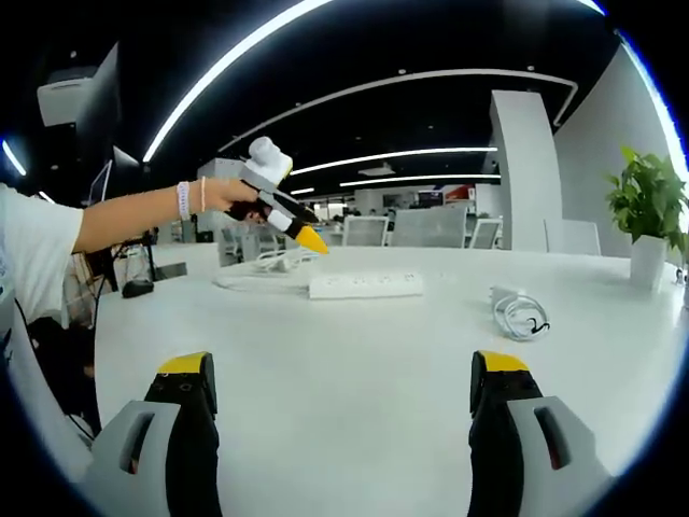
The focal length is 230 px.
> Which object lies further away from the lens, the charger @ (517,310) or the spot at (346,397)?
I'd go with the charger @ (517,310).
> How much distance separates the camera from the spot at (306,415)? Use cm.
Around 13.6 cm.
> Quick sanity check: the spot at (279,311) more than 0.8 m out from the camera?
no
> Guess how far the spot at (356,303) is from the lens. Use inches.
That's 15.0 in.
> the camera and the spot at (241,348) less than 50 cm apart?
yes
